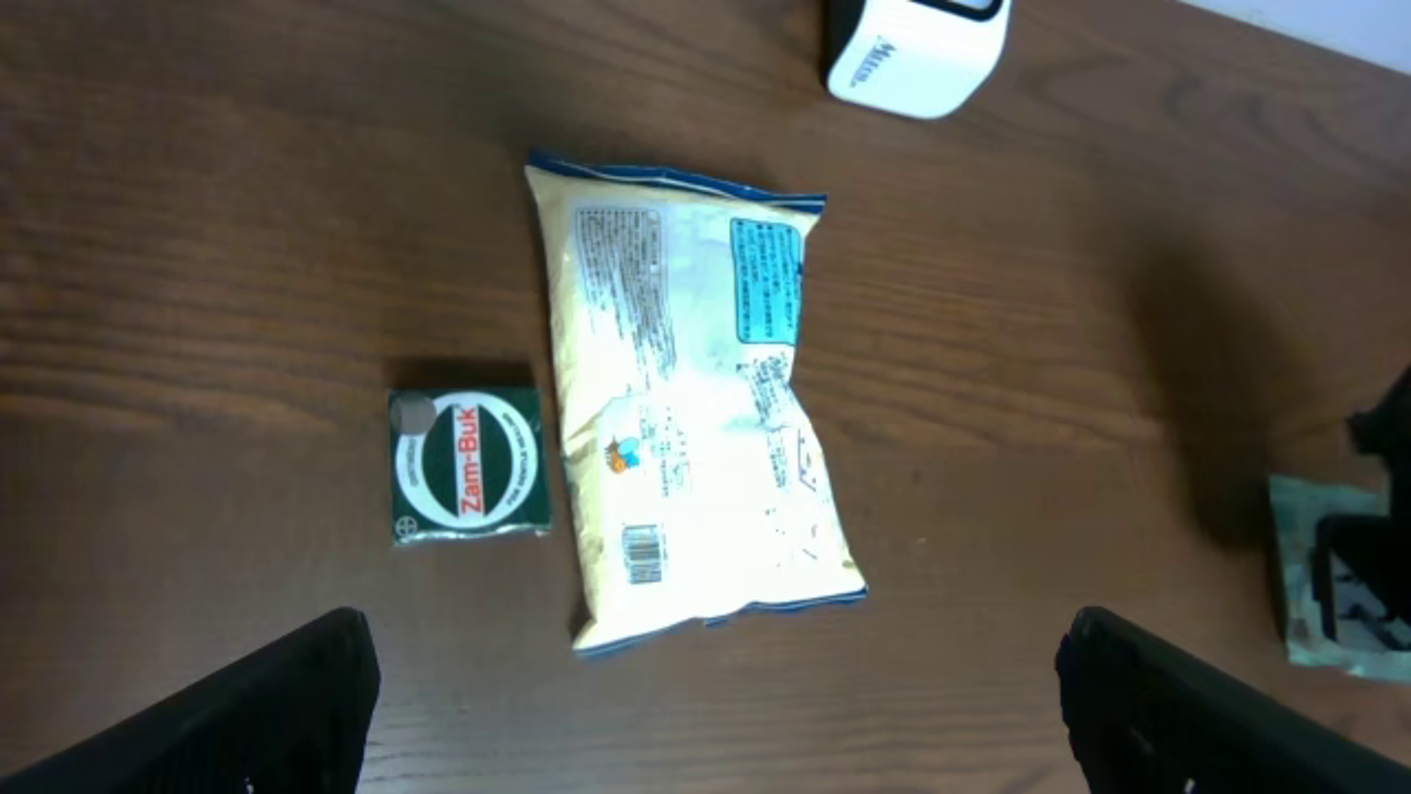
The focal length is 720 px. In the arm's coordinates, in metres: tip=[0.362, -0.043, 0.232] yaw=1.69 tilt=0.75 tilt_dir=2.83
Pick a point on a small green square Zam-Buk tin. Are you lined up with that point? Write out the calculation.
Small green square Zam-Buk tin: at (468, 433)
Spot straight below the gripper: (511, 579)
Offset right in the image ≈ -0.024 m
Offset up in the image ≈ 0.059 m
Image right, in the arm's axes = (cos(yaw), sin(yaw)) = (cos(1.69), sin(1.69)) = (-0.119, 0.993)
Image up, in the arm's axes = (-sin(yaw), cos(yaw)) = (-0.993, -0.119)
Move = offset right × image right + offset up × image up = -0.024 × (-0.119, 0.993) + 0.059 × (-0.993, -0.119) = (-0.056, -0.031) m
Goal = tip + move = (0.362, -0.043) + (-0.056, -0.031) = (0.306, -0.074) m
Distance to move = √((-0.056)² + (-0.031)²) = 0.064 m
Lined up (within 0.02 m)? 0.064 ≥ 0.02, so no
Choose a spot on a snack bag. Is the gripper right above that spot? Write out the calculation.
Snack bag: at (713, 541)
Spot straight below the gripper: (511, 579)
Offset right in the image ≈ 0.078 m
Offset up in the image ≈ 0.017 m
Image right, in the arm's axes = (cos(yaw), sin(yaw)) = (cos(1.69), sin(1.69)) = (-0.119, 0.993)
Image up, in the arm's axes = (-sin(yaw), cos(yaw)) = (-0.993, -0.119)
Move = offset right × image right + offset up × image up = 0.078 × (-0.119, 0.993) + 0.017 × (-0.993, -0.119) = (-0.026, 0.075) m
Goal = tip + move = (0.362, -0.043) + (-0.026, 0.075) = (0.336, 0.032) m
Distance to move = √((-0.026)² + 0.075²) = 0.079 m
Lined up (within 0.02 m)? 0.079 ≥ 0.02, so no
